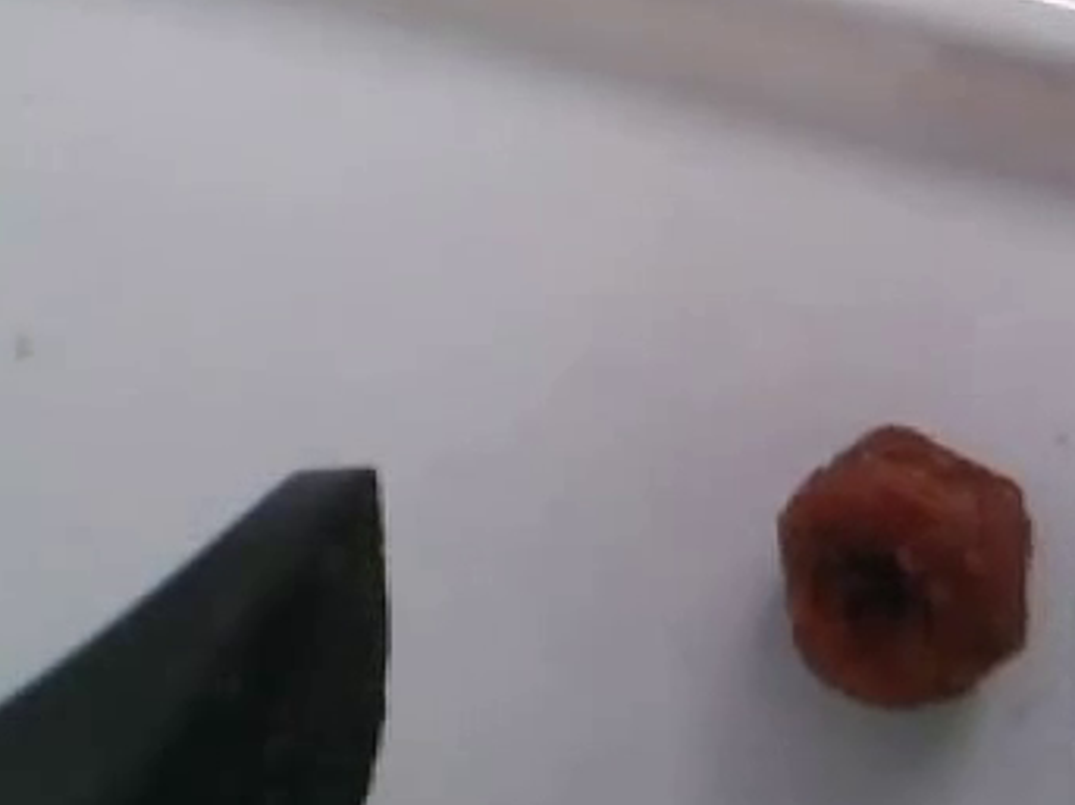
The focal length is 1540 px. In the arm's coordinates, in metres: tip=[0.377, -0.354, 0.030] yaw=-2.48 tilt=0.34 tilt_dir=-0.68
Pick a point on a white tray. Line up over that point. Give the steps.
White tray: pixel (211, 148)
Spot straight below the gripper: (788, 444)
Offset right in the image ≈ -0.069 m
Offset up in the image ≈ 0.032 m
Image right, in the arm's axes = (cos(yaw), sin(yaw)) = (cos(-2.48), sin(-2.48)) = (-0.789, -0.614)
Image up, in the arm's axes = (-sin(yaw), cos(yaw)) = (0.614, -0.789)
Move = offset right × image right + offset up × image up = -0.069 × (-0.789, -0.614) + 0.032 × (0.614, -0.789) = (0.074, 0.017) m
New position = tip + move = (0.377, -0.354) + (0.074, 0.017) = (0.451, -0.337) m
Length of the move = √(0.074² + 0.017²) = 0.076 m
Lined up before moving (within 0.02 m)? 0.076 ≥ 0.02, so no
